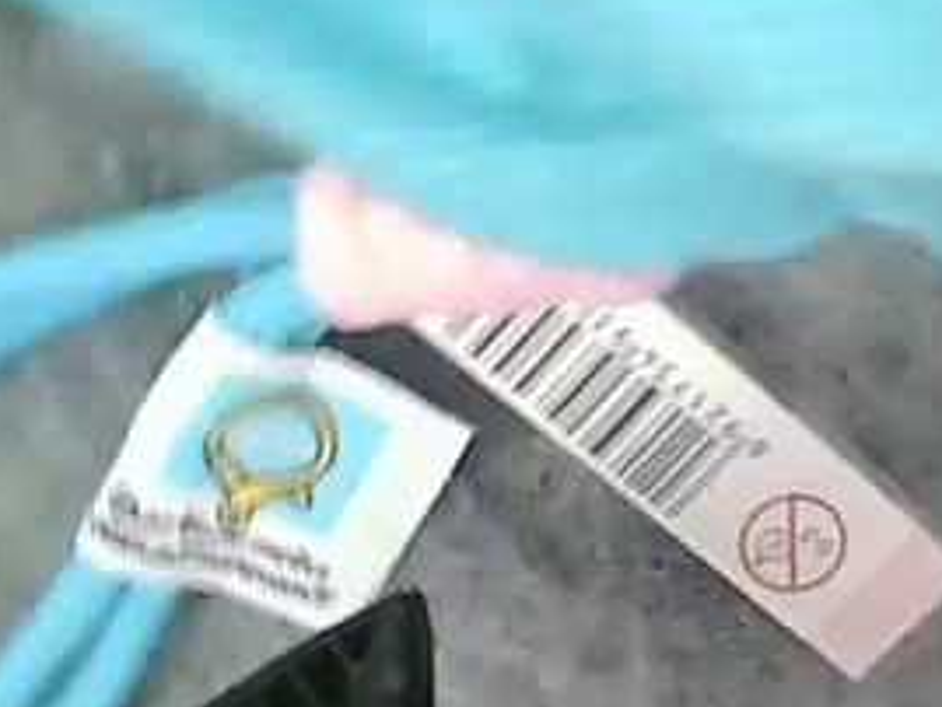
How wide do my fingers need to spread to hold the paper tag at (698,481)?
1.6 cm
